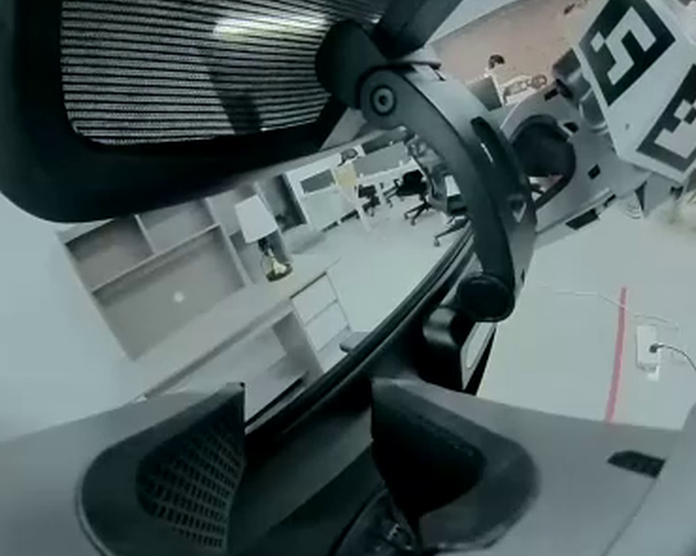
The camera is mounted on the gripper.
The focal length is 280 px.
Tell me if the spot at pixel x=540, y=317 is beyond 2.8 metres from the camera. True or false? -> False.
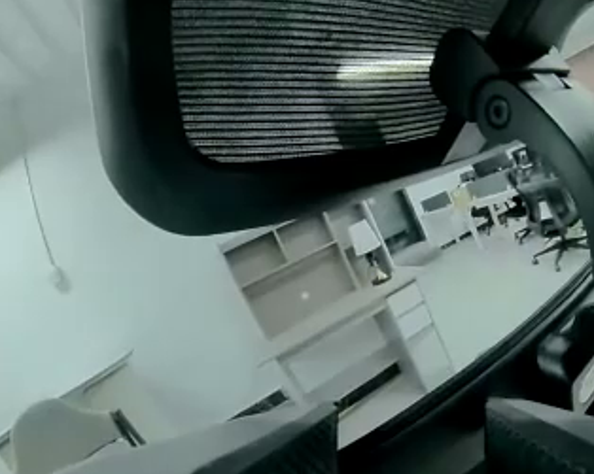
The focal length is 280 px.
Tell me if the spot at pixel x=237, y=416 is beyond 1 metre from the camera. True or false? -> True.
